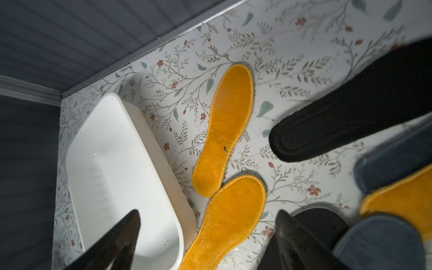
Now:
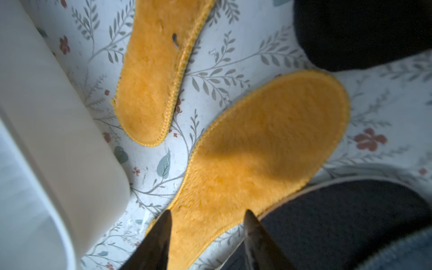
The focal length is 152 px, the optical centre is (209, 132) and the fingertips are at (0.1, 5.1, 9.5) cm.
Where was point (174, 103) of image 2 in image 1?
[223, 174]
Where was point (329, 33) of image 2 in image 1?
[284, 149]
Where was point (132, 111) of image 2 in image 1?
[201, 178]
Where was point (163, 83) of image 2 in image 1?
[219, 166]
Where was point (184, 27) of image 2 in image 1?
[229, 145]
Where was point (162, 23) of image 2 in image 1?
[219, 142]
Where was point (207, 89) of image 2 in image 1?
[238, 167]
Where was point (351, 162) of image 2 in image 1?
[310, 201]
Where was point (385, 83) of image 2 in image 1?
[311, 166]
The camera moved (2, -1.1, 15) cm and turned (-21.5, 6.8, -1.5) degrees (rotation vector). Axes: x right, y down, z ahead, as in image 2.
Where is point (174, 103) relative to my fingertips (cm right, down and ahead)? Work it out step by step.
Same point in image 1: (223, 174)
Lens distortion: small
Without the rotation = (223, 174) rotated by (21.5, -6.8, 1.5) degrees = (204, 116)
Parallax in x = 204 - 174 = 30 px
Pixels from centre = 204 - 209 = -5 px
Depth = (focal length * move right - pixels from centre * move ahead) / parallax = (152 * 2 - (-5) * 15) / 30 = (304 - (-75)) / 30 = 379 / 30 = 12.6 cm
Right of the camera ≈ -2.9 cm
Down from the camera ≈ -2.2 cm
Offset = (right, down, depth) - fingertips = (-2.9, -2.2, 12.6) - (0.1, 5.1, 9.5) = (-3.0, -7.3, 3.1) cm
Would closing now pinch that exact spot? no
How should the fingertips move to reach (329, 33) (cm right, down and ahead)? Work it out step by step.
Same point in image 1: (284, 149)
Lens distortion: small
Without the rotation = (284, 149) rotated by (21.5, -6.8, 1.5) degrees = (264, 93)
Parallax in x = 264 - 329 = -65 px
Pixels from centre = 264 - 209 = 55 px
Depth = (focal length * move right - pixels from centre * move ahead) / parallax = (152 * 2 - 55 * 15) / (-65) = (304 - 825) / (-65) = -521 / (-65) = 8.0 cm
Right of the camera ≈ 6.4 cm
Down from the camera ≈ -4.9 cm
Offset = (right, down, depth) - fingertips = (6.4, -4.9, 8.0) - (0.1, 5.1, 9.5) = (6.3, -10.0, -1.5) cm
Would closing now pinch that exact spot? no
